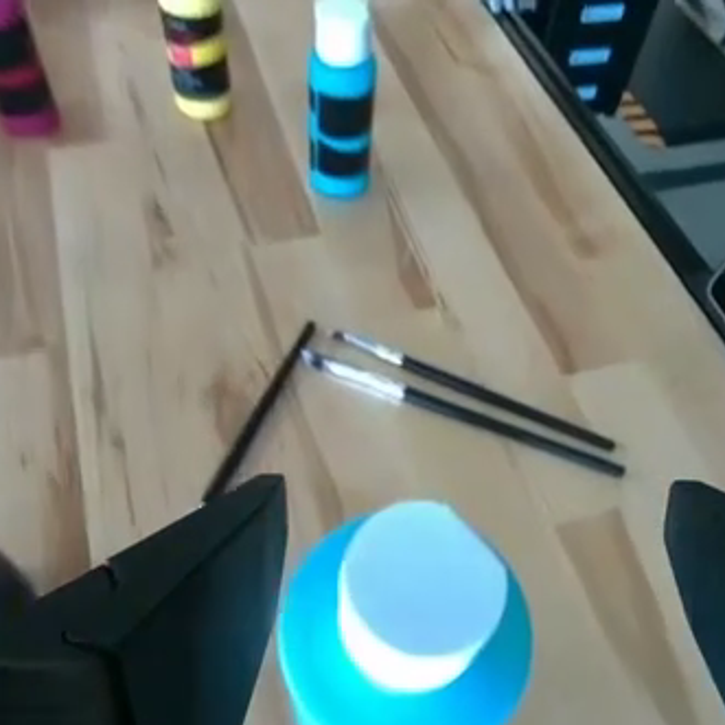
(1) In a Cartesian frame with y pointing up over the image, would subtracting the y of the teal white-capped bottle @ <404, 634> from the y of the tiny blue bottle @ <340, 58> give a negative or positive number? Format: JSON
Solution: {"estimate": "positive"}
(2) If you push the tiny blue bottle @ <340, 58> sideways from its left side, as seen from the camera, does it move away from the gripper or toward the gripper? Format: JSON
Solution: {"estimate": "toward the gripper"}
(3) If the gripper visits the tiny blue bottle @ <340, 58> and then comes home, is the homeward part of the trip rightward as seen from the wrist camera? Format: JSON
Solution: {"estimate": "yes"}
